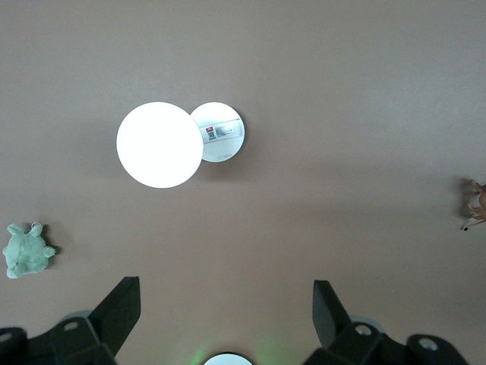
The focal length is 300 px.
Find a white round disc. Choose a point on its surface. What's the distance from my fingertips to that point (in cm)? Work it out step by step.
Where the fingertips would meet: pixel (226, 297), depth: about 16.4 cm
White round disc: pixel (159, 141), depth: about 40.1 cm
Ahead = object depth - fingertip depth = 40.1 - 16.4 = 23.7 cm
Right of the fingertips: about -10.6 cm
Down from the fingertips: about -12.3 cm
Total distance = sqrt(ahead^2 + right^2 + down^2) = sqrt(23.7^2 + (-10.6)^2 + (-12.3)^2) = 28.7 cm
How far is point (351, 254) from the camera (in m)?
0.66
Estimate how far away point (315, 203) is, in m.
0.64
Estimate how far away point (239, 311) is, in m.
0.70
